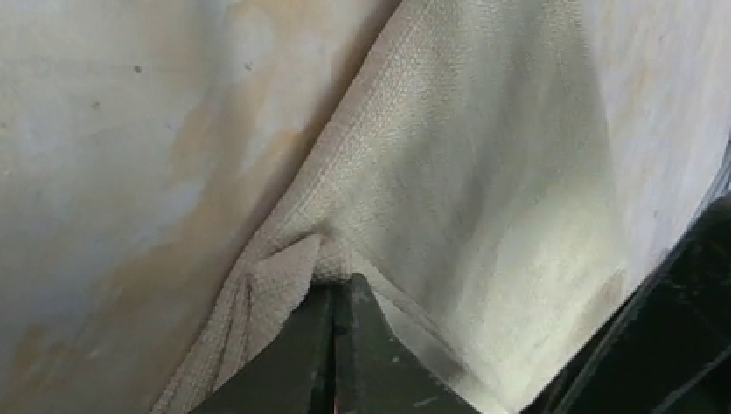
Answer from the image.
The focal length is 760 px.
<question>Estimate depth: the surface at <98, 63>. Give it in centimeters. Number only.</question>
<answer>10</answer>
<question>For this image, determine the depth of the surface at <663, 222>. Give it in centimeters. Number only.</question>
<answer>52</answer>
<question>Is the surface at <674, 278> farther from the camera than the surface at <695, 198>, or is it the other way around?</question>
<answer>surface at <695, 198></answer>
